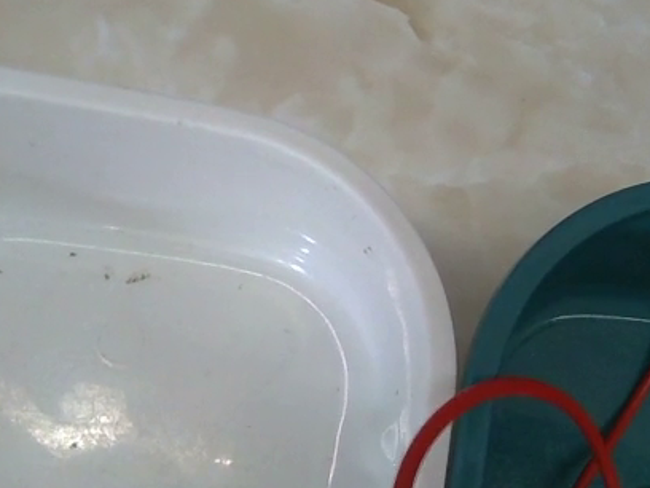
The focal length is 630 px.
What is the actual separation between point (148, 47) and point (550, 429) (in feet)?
0.536

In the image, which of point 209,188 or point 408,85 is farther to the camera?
point 408,85

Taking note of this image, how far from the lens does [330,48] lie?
7.88 inches

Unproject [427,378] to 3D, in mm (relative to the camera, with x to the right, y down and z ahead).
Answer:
(19, 25, 113)

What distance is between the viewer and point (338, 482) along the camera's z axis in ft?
0.534

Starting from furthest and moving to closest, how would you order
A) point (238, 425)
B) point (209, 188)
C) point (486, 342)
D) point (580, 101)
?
point (580, 101), point (238, 425), point (209, 188), point (486, 342)

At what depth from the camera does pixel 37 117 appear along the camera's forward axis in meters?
0.131

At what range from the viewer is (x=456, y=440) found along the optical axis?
4.27 inches

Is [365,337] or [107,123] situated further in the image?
[365,337]

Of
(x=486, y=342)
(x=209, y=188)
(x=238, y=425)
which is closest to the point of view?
(x=486, y=342)

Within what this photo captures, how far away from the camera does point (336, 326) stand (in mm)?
171

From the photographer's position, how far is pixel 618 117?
195 mm

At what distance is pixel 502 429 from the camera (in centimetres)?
16.6

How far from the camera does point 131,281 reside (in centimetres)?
17.9

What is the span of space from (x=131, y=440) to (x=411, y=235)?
10.1cm

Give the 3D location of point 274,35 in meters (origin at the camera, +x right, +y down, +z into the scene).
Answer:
(-0.015, -0.063, 0.201)

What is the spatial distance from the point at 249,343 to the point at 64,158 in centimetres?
6.5

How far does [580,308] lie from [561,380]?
0.069ft

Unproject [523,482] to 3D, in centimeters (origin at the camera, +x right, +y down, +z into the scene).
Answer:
(5.4, 6.5, 16.2)

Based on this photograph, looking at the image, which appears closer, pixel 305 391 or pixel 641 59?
pixel 305 391

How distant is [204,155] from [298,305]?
0.057 m

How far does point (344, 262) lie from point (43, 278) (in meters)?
0.089

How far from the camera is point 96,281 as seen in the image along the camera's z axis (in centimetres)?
18.0
